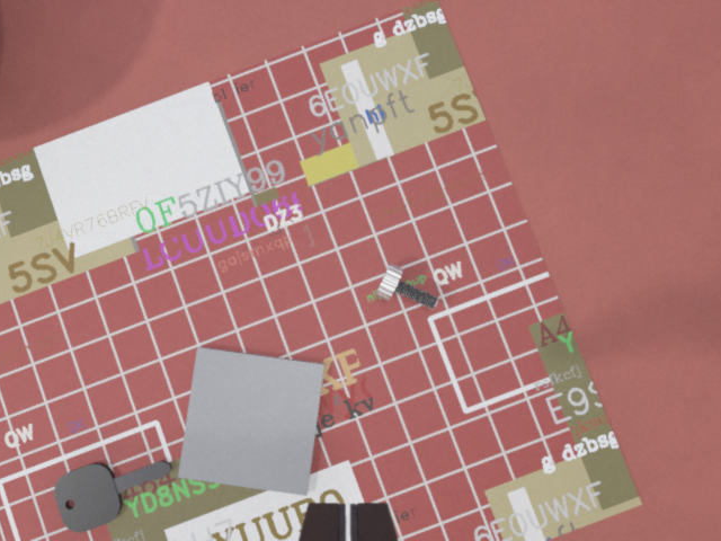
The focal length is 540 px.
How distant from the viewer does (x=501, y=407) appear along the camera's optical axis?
0.227 m

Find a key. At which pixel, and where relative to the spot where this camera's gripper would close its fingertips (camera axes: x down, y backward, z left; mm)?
(98,493), offset (30, -86, 105)

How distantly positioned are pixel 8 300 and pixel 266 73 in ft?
0.487

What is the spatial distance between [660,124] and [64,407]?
0.282m

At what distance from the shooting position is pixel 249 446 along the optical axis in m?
0.220

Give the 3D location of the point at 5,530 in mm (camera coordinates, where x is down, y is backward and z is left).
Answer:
(109, -221, 149)

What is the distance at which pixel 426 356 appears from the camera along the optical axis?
0.746ft

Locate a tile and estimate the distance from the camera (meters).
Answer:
(251,420), 0.221 meters

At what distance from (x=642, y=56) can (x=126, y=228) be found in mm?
236

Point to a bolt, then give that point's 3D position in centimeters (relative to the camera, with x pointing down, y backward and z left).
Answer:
[403, 289], at (0.8, -22.0, -1.8)

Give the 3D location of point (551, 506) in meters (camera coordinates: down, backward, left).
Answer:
(0.097, -0.224, -0.078)

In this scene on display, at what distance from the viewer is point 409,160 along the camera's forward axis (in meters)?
0.233

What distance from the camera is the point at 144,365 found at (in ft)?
0.740

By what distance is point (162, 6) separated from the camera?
0.237m

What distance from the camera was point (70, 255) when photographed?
228 millimetres

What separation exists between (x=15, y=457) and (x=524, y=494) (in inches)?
8.42

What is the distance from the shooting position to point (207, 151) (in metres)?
0.232
